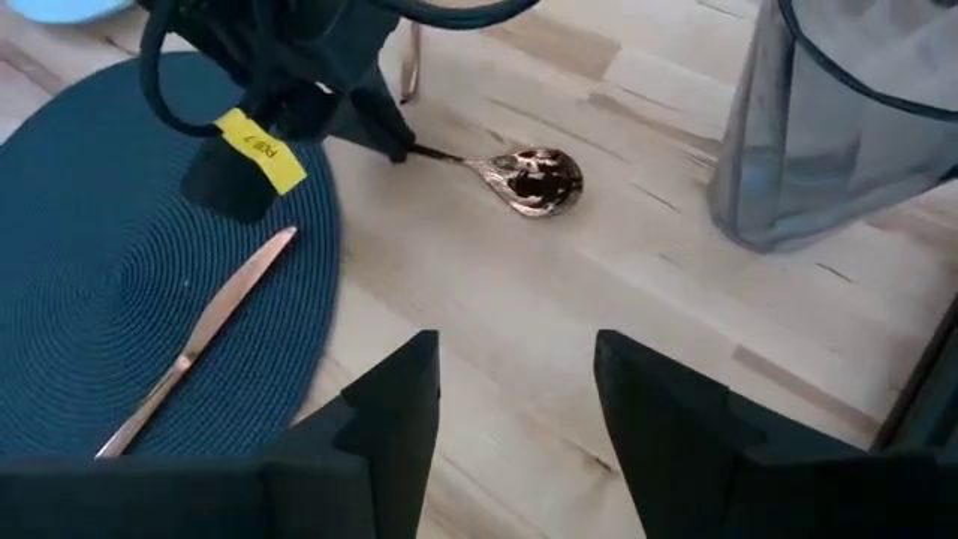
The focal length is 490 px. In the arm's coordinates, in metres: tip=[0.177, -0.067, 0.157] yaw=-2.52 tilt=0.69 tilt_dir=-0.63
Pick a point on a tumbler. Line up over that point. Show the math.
Tumbler: at (853, 122)
Where the gripper would land: (574, 389)
Error right in the image ≈ 0.088 m
Error up in the image ≈ 0.063 m
Image right, in the arm's axes = (cos(yaw), sin(yaw)) = (cos(-2.52), sin(-2.52)) = (-0.813, -0.582)
Image up, in the arm's axes = (-sin(yaw), cos(yaw)) = (0.582, -0.813)
Move = error right * image right + error up * image up = 0.088 * (-0.813, -0.582) + 0.063 * (0.582, -0.813) = (-0.035, -0.102) m
Goal = tip + move = (0.177, -0.067) + (-0.035, -0.102) = (0.142, -0.169) m
Length of the move = sqrt((-0.035)^2 + (-0.102)^2) = 0.108 m
Lined up before moving (within 0.02 m)? 0.108 >= 0.02, so no
